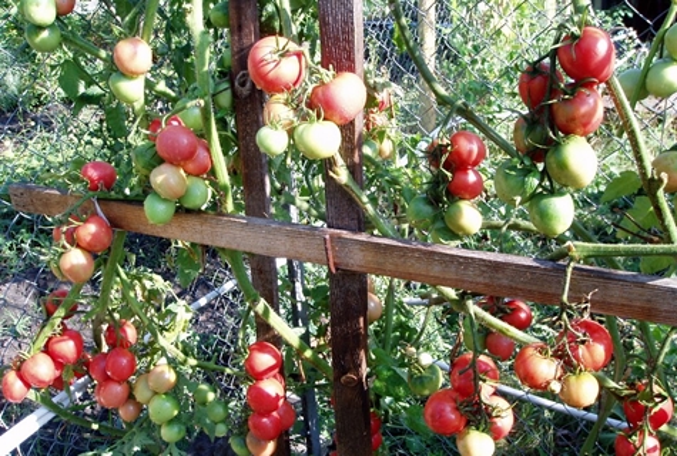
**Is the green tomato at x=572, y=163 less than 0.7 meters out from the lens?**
No.

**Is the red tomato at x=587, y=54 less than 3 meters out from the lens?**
Yes.

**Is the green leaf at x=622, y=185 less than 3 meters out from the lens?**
Yes.

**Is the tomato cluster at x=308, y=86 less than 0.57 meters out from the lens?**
No.

